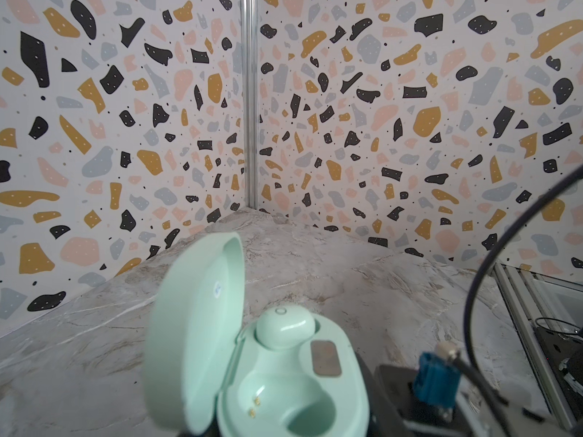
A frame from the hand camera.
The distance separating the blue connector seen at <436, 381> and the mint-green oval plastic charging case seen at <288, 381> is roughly 65 millimeters.
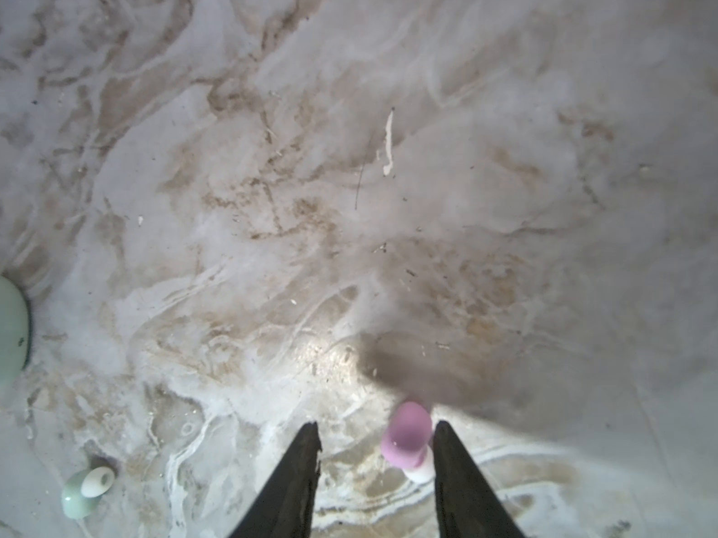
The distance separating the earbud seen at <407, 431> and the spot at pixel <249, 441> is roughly 77 millimeters.
